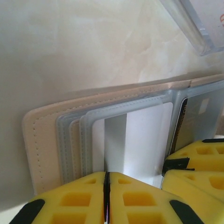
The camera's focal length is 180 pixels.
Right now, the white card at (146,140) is 1.2 inches from the gripper tips.
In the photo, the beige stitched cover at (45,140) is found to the left of the gripper.
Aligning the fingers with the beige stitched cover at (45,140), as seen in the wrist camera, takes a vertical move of 1.1 inches up.
